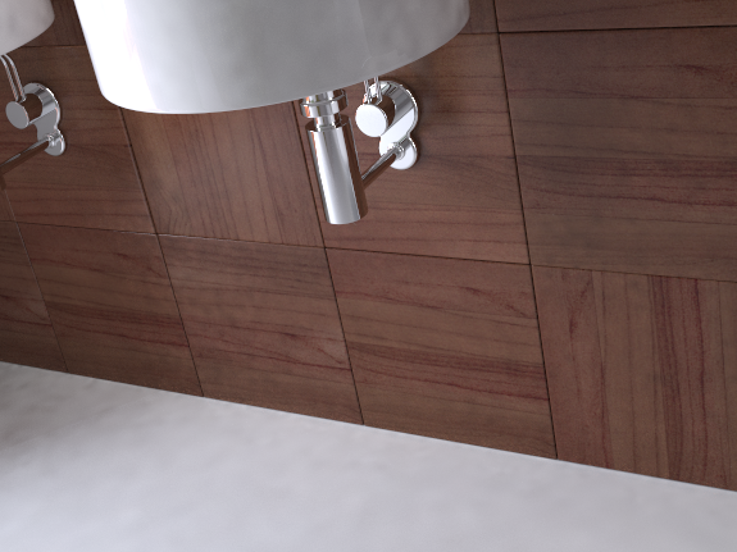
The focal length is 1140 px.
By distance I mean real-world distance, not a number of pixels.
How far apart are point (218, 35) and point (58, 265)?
103 centimetres

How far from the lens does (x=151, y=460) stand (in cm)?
182

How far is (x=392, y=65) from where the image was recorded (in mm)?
1083

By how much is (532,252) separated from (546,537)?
371mm

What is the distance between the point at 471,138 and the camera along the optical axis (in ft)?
4.72

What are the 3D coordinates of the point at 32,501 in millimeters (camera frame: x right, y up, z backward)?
(-524, -351, -1778)

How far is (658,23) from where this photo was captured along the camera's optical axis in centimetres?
125

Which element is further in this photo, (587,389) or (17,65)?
(17,65)

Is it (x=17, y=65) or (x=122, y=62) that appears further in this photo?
(x=17, y=65)

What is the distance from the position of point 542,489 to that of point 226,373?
575 millimetres

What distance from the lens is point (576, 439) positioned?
63.3 inches

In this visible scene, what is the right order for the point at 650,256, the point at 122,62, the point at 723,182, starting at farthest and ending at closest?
the point at 650,256 → the point at 723,182 → the point at 122,62

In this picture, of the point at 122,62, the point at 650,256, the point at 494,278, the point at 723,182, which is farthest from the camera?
the point at 494,278

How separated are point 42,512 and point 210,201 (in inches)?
21.4

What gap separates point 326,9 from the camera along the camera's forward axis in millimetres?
1030

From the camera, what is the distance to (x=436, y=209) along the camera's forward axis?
1.52 m

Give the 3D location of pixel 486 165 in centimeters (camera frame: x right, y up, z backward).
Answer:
(15, 14, -145)

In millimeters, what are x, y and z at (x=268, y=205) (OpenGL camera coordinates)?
(-147, 104, -1660)

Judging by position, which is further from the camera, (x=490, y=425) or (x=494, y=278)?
(x=490, y=425)

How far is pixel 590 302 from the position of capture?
148cm

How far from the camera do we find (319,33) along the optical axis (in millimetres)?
1037

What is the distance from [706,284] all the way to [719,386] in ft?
0.48

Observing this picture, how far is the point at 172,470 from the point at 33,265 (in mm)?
479
